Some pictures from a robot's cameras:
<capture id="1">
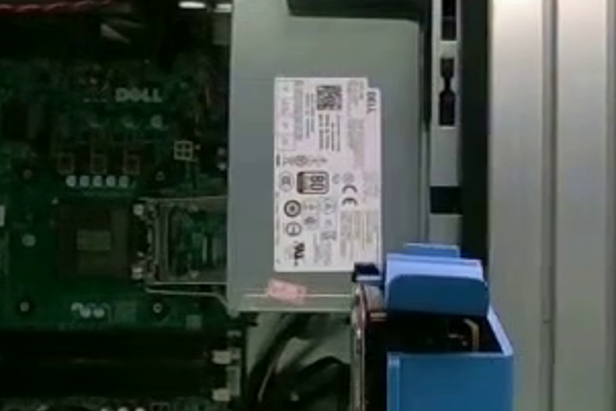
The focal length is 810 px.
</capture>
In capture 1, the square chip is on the left.
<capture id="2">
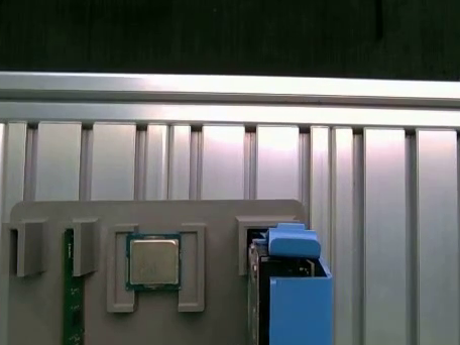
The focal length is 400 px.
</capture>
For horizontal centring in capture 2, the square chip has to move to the right.
